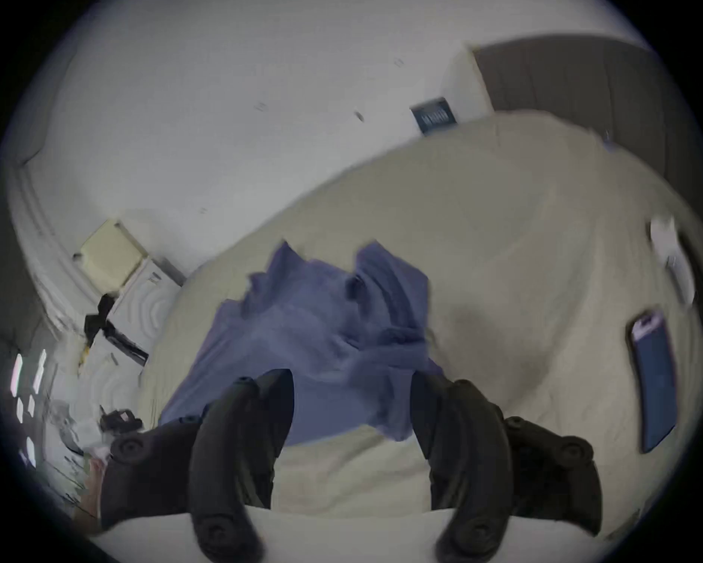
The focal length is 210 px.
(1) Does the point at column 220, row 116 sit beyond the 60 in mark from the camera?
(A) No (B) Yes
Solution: A
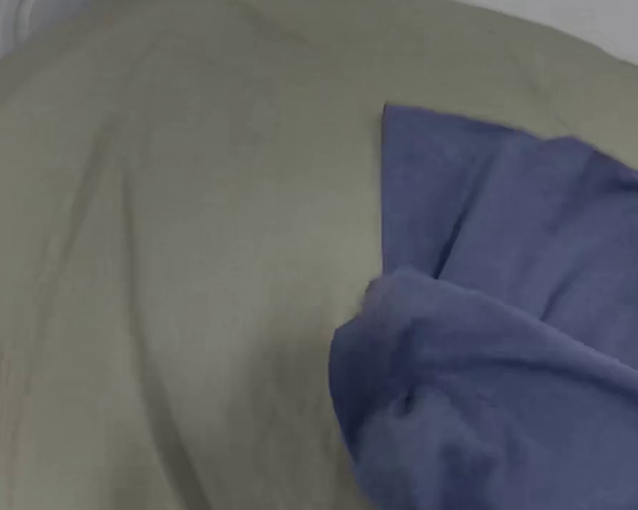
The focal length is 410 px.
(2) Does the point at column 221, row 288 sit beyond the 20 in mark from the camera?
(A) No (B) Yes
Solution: A
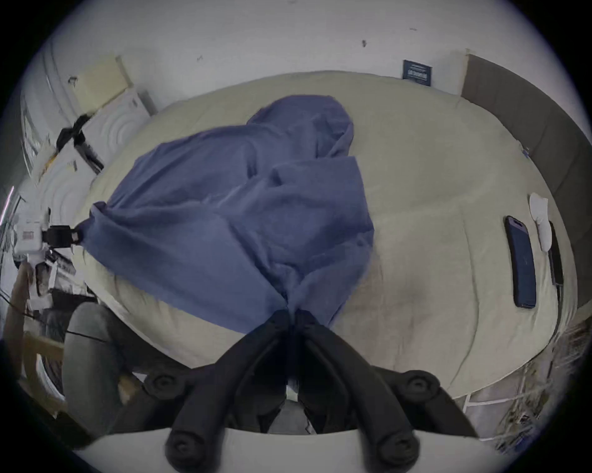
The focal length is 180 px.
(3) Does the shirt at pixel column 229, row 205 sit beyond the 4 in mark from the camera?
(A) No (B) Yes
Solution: B
